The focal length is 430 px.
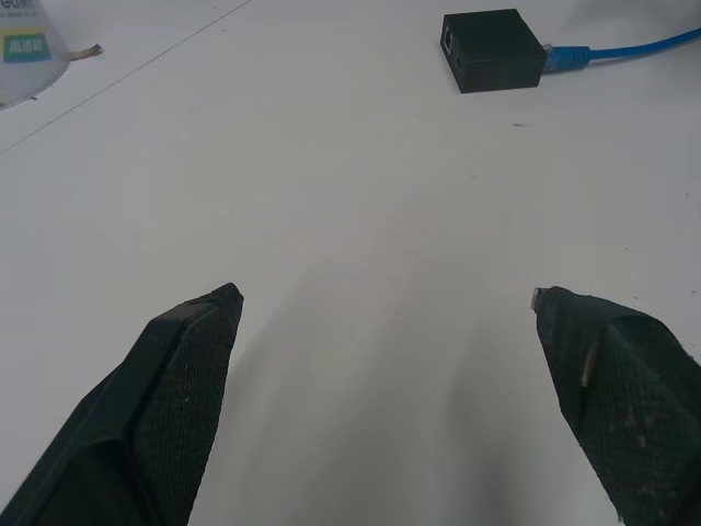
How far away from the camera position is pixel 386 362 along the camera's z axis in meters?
0.148

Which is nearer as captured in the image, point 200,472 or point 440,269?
point 200,472

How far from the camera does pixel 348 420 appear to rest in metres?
0.136

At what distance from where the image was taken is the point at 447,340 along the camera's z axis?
150 millimetres

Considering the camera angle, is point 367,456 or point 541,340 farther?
point 367,456

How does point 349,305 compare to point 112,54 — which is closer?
point 349,305

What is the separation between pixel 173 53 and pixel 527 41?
0.736ft

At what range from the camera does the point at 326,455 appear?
128 millimetres

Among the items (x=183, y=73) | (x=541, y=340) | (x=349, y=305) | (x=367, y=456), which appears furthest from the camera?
(x=183, y=73)

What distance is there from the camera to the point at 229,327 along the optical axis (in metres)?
0.095

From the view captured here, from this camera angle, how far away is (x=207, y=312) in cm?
8.3

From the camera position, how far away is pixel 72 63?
0.293 m

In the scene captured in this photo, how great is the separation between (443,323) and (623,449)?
0.088 metres

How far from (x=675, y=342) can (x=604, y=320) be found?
10mm

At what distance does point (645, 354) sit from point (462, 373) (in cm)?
8.0

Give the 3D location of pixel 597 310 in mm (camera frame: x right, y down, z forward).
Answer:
(44, 8, 77)

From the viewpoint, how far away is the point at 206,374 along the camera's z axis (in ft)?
0.263

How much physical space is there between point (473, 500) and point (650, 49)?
0.871 feet

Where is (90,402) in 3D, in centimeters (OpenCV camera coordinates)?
(-3.8, 2.0, 6.2)

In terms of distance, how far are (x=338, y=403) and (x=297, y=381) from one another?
16 mm

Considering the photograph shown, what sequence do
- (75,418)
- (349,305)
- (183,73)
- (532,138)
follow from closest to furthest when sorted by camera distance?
(75,418), (349,305), (532,138), (183,73)

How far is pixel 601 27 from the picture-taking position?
267 millimetres

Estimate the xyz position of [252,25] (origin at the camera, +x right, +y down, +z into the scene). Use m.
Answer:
(-0.070, -0.170, 0.304)
